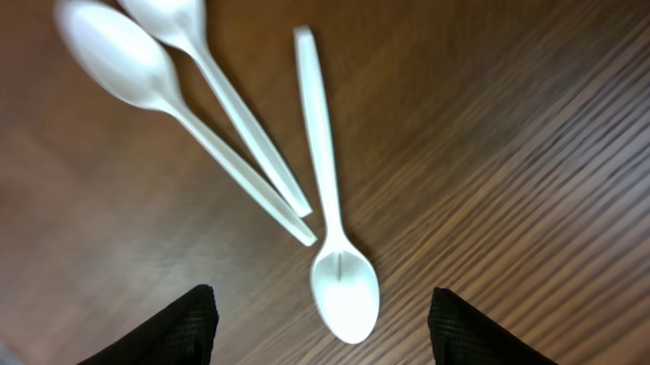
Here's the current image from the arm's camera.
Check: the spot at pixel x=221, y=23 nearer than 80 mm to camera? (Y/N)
N

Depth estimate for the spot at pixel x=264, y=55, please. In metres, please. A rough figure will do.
0.17 m

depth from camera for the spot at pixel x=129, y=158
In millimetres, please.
186 mm

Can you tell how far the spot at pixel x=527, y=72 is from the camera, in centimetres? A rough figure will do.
15 cm

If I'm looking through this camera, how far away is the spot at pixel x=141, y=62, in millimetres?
175 mm

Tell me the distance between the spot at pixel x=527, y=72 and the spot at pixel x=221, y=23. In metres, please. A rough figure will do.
0.15 m

